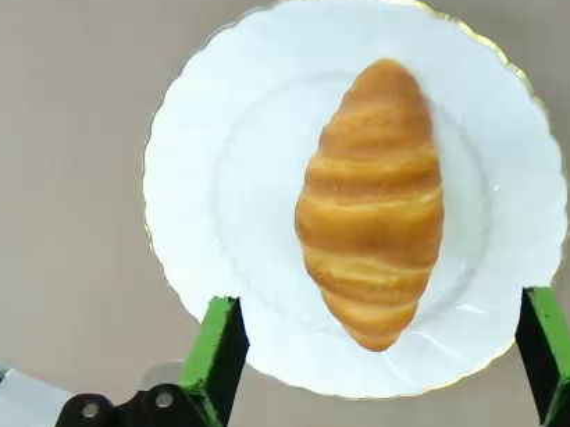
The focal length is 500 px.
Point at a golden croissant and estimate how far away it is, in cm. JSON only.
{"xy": [370, 205], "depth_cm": 21.3}
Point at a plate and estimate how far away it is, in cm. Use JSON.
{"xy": [239, 121], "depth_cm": 24.5}
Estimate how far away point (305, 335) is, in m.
0.27
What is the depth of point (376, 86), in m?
0.21
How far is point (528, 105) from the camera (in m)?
0.22
